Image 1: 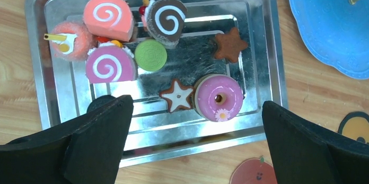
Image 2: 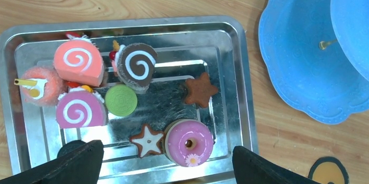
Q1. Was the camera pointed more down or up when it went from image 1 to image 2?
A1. up

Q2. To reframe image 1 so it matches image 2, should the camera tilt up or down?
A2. up

